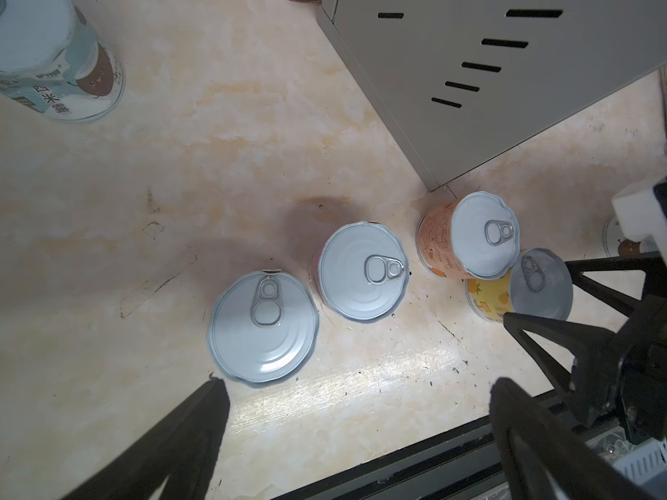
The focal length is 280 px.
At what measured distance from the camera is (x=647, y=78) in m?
0.386

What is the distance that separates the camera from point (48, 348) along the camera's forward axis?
0.755ft

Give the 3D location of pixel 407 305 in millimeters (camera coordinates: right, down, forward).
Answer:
(78, 53, 286)

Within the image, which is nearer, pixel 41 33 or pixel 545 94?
pixel 545 94

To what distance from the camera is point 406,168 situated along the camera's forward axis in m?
0.297

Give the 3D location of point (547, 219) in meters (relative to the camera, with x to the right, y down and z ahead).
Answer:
(0.270, -0.035, 0.328)

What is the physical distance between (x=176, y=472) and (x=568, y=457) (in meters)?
0.098

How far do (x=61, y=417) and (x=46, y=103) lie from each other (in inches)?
8.52

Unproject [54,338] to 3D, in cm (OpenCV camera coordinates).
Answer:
(-20.8, 6.2, 23.1)

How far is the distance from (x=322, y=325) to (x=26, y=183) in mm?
255

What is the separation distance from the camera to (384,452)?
27.1cm

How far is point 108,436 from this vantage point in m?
0.233

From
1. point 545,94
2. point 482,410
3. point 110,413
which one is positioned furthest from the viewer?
point 482,410

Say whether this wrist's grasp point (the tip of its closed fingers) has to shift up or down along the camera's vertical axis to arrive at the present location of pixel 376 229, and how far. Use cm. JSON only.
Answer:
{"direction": "up", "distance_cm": 6.3}

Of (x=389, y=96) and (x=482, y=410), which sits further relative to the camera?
(x=482, y=410)

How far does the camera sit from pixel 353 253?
0.216m

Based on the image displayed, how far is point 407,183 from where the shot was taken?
0.969 ft

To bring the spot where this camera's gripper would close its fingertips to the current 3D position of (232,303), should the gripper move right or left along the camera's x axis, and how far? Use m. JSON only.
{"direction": "left", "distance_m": 0.075}

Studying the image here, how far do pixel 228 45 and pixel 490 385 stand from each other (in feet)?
1.383

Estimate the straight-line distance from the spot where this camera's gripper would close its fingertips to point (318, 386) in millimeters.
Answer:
183

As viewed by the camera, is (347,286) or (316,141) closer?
(347,286)

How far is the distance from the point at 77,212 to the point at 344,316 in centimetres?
22.6

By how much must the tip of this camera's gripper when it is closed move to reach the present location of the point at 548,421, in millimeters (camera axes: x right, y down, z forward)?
(47, -7, -28)

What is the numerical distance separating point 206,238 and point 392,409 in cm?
23.0

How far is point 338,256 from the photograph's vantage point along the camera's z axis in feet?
0.701

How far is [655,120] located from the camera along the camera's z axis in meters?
0.383

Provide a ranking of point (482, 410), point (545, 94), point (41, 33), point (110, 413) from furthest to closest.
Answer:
point (482, 410) > point (110, 413) > point (41, 33) > point (545, 94)
